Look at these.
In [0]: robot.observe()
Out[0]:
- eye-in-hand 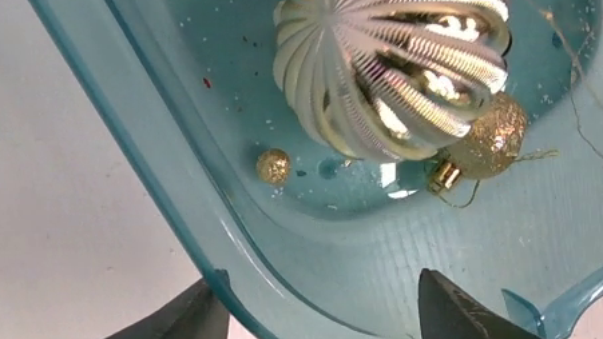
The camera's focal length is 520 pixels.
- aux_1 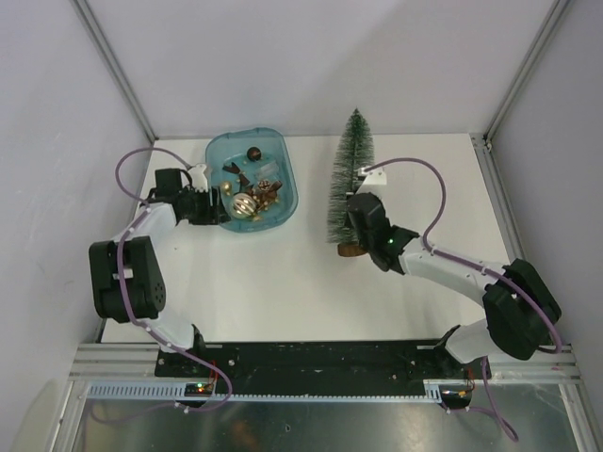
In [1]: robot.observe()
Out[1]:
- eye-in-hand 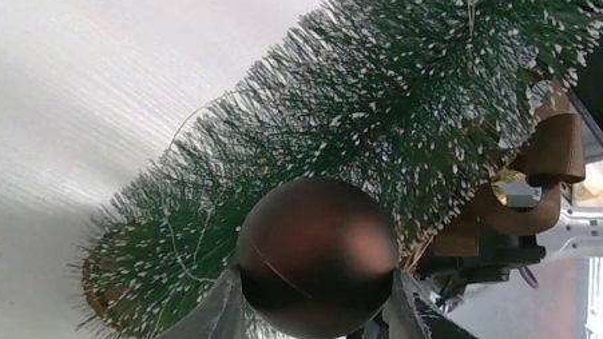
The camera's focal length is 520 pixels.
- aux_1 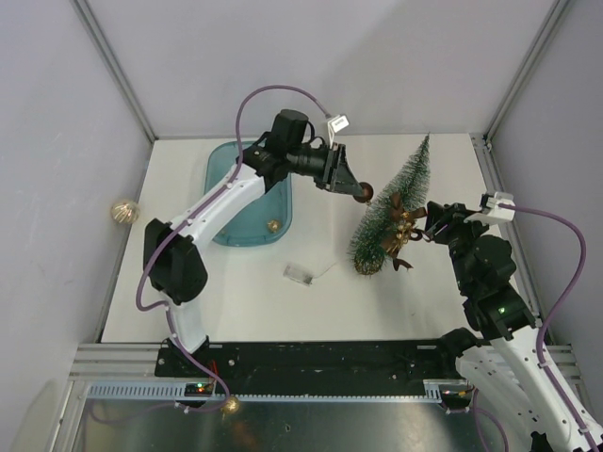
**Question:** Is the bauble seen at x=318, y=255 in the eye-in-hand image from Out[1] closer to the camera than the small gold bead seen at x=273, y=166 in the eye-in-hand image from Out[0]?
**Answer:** yes

